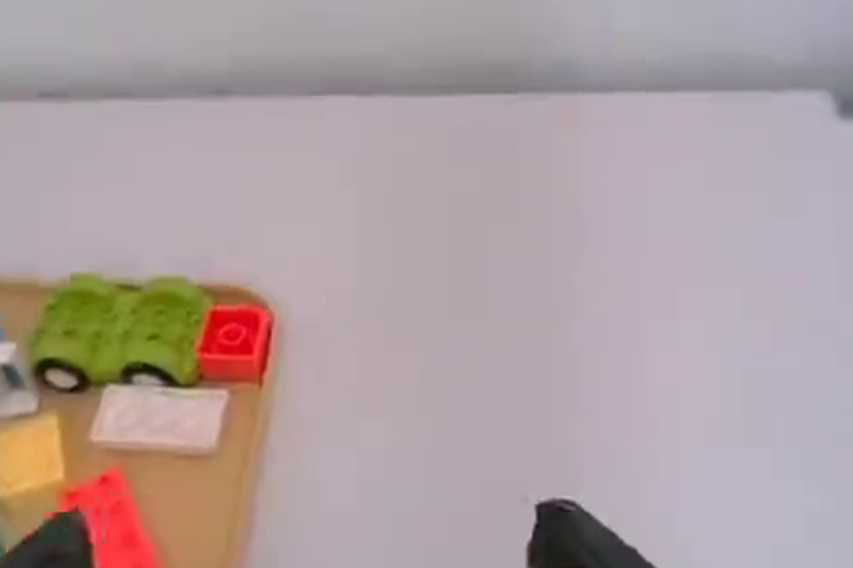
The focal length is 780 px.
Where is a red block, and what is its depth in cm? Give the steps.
Location: (236, 343)
Edge pixels: (233, 305), (233, 381)
Size in pixels = 381 - 305 = 76 px
True size ≈ 4.1 cm
Depth = focal length · true size / size in pixels = 780 · 4.1 / 76 = 42.1 cm
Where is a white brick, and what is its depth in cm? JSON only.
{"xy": [158, 417], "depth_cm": 38.7}
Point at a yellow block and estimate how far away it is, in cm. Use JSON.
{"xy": [28, 459], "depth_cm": 37.3}
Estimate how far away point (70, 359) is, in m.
0.397
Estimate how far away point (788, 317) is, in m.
0.395
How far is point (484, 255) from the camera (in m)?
0.446
